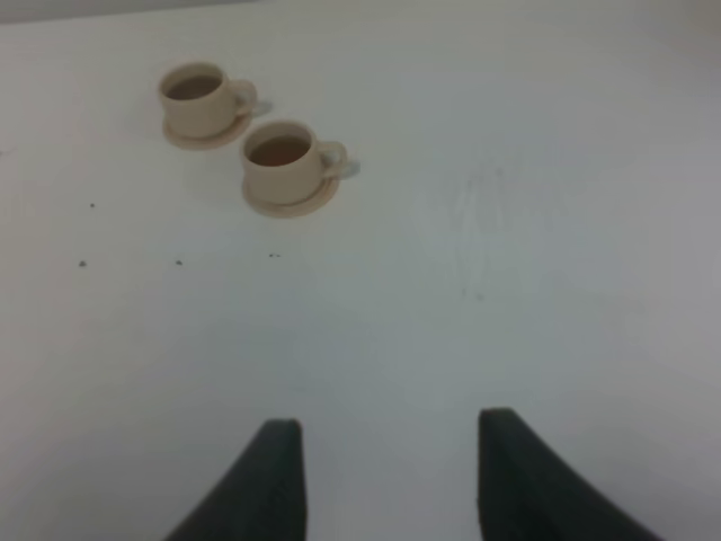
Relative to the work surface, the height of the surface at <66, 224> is 0 cm.
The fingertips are 24 cm off the work surface.
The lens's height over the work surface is 35 cm.
